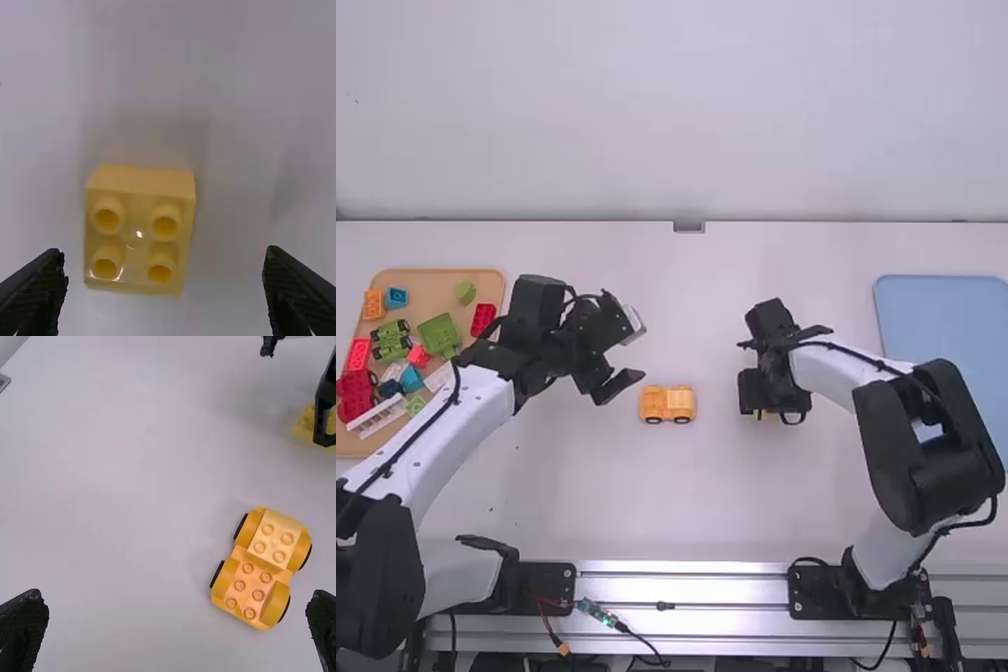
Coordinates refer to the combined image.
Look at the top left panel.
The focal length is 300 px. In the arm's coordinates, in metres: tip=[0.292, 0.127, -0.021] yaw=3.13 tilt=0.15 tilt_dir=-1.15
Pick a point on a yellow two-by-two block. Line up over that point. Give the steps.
Yellow two-by-two block: pixel (139, 232)
Going straight down, the gripper lands at: (164, 265)
Offset right in the picture ≈ -0.006 m
Offset up in the picture ≈ 0.014 m
Picture right, in the arm's axes = (cos(yaw), sin(yaw)) = (cos(3.13), sin(3.13)) = (-1.000, 0.012)
Picture up, in the arm's axes = (-sin(yaw), cos(yaw)) = (-0.012, -1.000)
Move = offset right * picture right + offset up * picture up = -0.006 * (-1.000, 0.012) + 0.014 * (-0.012, -1.000) = (0.006, -0.014) m
New position = tip + move = (0.292, 0.127) + (0.006, -0.014) = (0.298, 0.113) m
Length of the move = sqrt(0.006^2 + (-0.014)^2) = 0.015 m
Lined up before moving (within 0.02 m)? 0.015 < 0.02, so yes
